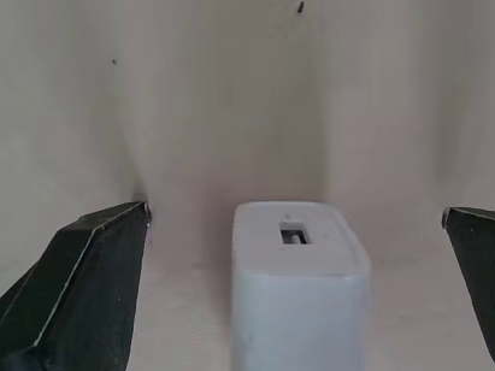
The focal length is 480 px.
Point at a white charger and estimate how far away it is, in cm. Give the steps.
Pixel: (299, 264)
Edges: (231, 324), (363, 326)
Size in pixels = √((363 - 231)² + (326 - 324)²) = 132 px
Actual size ≈ 2.2 cm
Distance = focal length × actual size / size in pixels = 480 × 2.2 / 132 = 8.0 cm
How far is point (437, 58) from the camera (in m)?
0.104
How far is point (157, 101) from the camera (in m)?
0.100
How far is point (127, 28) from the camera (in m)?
0.096
